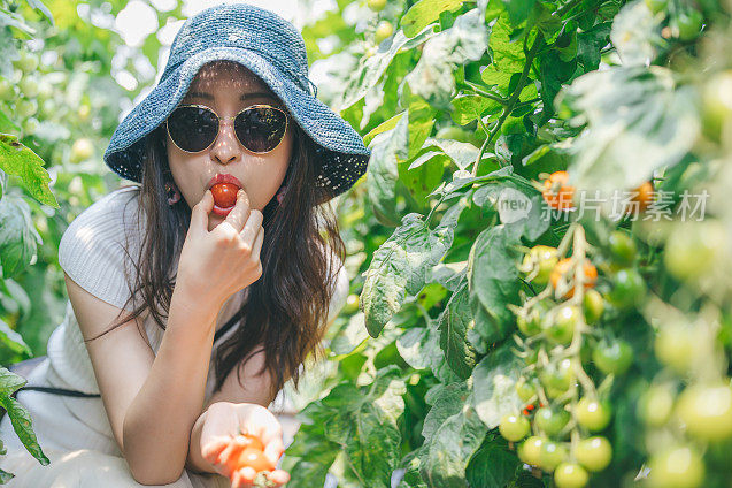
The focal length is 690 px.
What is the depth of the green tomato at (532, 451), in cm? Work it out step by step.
Edges: (533, 435), (533, 466)
Physical span ≈ 2.7 cm
Apparent span = 466 - 435 = 31 px
Depth = focal length * physical span / apparent span = 690 * 2.7 / 31 = 60.1 cm
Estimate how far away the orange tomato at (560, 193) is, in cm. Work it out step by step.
Edges: (560, 170), (560, 210)
Physical span ≈ 3.8 cm
Apparent span = 210 - 170 = 40 px
Depth = focal length * physical span / apparent span = 690 * 3.8 / 40 = 65.5 cm
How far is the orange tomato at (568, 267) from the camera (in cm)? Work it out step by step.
Edges: (549, 278), (597, 278)
Physical span ≈ 4.1 cm
Apparent span = 597 - 549 = 48 px
Depth = focal length * physical span / apparent span = 690 * 4.1 / 48 = 58.9 cm
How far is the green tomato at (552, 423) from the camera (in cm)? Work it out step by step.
Edges: (534, 419), (570, 419)
Physical span ≈ 3.1 cm
Apparent span = 570 - 534 = 36 px
Depth = focal length * physical span / apparent span = 690 * 3.1 / 36 = 59.4 cm
